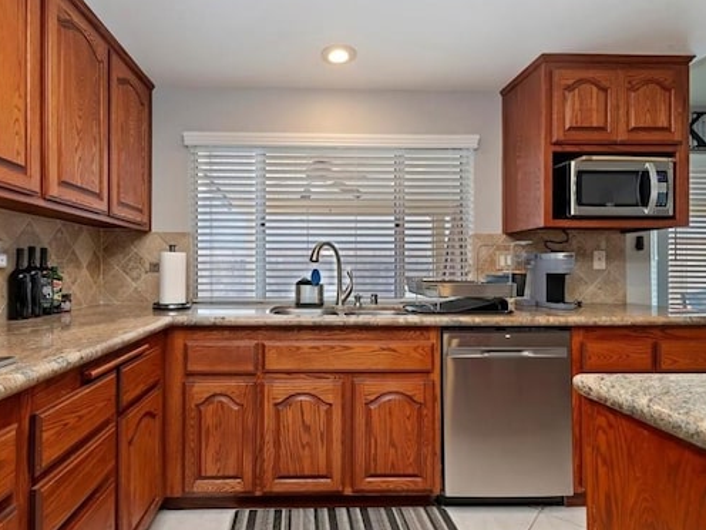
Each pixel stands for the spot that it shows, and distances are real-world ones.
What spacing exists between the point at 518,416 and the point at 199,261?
1922mm

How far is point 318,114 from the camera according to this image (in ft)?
9.04

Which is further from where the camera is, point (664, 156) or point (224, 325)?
point (664, 156)

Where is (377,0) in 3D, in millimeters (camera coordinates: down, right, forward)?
(-1085, 96, 1875)

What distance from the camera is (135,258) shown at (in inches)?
104

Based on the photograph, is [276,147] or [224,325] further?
[276,147]

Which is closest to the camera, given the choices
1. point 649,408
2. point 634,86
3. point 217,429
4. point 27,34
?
point 649,408

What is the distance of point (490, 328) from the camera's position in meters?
2.14

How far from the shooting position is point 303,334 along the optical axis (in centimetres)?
206

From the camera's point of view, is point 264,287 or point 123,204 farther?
point 264,287

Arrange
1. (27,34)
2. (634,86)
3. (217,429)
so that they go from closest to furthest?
(27,34)
(217,429)
(634,86)

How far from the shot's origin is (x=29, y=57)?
55.3 inches

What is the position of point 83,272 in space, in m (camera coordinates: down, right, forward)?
(0.04, -1.52, 2.41)

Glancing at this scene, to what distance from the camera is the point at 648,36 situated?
2.31 m

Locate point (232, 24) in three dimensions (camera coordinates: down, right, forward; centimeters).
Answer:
(-108, -55, 200)

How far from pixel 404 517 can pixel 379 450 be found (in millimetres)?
306

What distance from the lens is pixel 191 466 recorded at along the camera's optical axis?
199 centimetres

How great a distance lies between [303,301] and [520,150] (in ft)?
4.98

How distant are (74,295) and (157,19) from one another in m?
1.46

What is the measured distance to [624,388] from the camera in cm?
84

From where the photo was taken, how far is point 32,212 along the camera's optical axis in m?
1.87

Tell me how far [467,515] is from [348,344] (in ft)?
3.11

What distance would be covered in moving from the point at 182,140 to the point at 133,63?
0.50 meters
